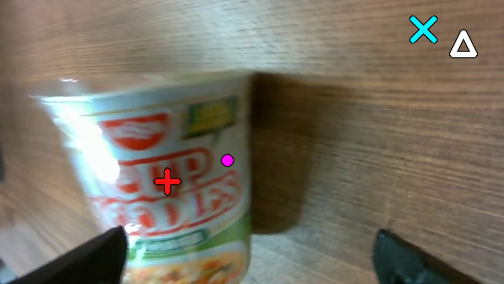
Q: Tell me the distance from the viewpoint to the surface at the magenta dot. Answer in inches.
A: roughly 4.4 inches
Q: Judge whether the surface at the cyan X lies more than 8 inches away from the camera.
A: no
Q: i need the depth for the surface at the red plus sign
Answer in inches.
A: roughly 3.9 inches
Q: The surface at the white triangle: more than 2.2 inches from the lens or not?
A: yes
